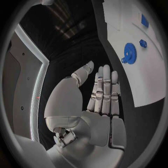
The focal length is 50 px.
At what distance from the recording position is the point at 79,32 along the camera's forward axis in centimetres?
86.8

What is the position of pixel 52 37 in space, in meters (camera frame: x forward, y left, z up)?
(0.826, 0.842, 0.962)

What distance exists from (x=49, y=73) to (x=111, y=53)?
1.440 metres

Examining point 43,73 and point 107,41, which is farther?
point 43,73

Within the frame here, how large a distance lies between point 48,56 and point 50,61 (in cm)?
16.6

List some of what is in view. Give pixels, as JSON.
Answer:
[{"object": "gear", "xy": [129, 53]}]

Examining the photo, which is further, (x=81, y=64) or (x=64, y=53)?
(x=64, y=53)

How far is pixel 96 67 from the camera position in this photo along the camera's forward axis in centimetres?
69.0

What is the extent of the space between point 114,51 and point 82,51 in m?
0.775

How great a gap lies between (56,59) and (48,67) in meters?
0.403

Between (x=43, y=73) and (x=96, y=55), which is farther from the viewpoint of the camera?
(x=43, y=73)

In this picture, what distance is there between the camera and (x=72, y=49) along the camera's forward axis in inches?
40.68

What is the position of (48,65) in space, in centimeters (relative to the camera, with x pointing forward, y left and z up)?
(124.6, 121.3, 48.2)

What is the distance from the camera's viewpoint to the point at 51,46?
1.024 meters

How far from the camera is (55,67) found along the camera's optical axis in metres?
1.081

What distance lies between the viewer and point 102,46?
0.761m

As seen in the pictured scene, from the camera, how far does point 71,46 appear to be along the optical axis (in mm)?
1082

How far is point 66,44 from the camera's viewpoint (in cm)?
107.7
